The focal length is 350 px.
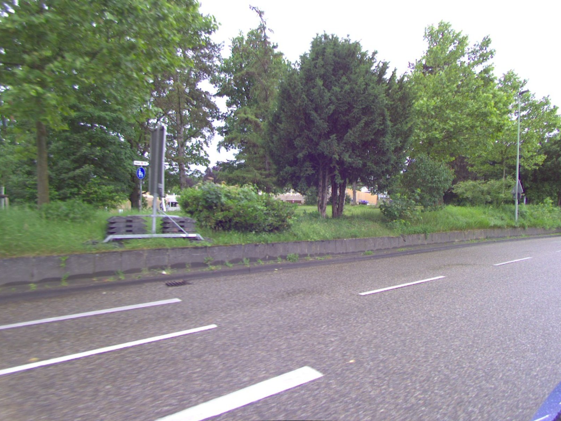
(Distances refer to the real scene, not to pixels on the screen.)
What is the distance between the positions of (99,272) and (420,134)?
14789mm

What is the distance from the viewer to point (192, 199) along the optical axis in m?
10.8

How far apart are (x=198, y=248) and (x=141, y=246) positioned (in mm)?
1309

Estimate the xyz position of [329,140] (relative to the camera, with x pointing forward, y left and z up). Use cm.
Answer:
(1196, -169, 233)

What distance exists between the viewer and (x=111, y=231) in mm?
7986

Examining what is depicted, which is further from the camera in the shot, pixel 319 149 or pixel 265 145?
pixel 265 145

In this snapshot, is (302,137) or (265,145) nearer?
(302,137)

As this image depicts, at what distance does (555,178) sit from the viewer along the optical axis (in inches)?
1246

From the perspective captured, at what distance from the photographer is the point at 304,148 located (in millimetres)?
13094

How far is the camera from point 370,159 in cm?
1293

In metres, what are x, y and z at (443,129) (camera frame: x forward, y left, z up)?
(19.35, -9.26, 4.39)

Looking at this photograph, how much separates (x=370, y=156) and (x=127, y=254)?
352 inches

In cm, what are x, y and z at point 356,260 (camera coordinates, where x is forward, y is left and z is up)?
(1094, -241, -153)

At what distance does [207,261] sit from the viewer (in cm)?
880

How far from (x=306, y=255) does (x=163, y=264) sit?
4.30 metres

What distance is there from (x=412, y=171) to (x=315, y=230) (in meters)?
8.23

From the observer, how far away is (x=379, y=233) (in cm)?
1310

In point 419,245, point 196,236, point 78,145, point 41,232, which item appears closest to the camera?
point 41,232

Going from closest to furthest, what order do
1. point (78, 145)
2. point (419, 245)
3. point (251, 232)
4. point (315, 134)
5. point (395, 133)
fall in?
point (251, 232), point (315, 134), point (395, 133), point (419, 245), point (78, 145)

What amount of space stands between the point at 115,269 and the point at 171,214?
9.46 ft

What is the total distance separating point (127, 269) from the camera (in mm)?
7697

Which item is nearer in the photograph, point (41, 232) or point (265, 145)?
point (41, 232)

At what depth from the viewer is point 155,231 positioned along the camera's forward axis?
869 cm
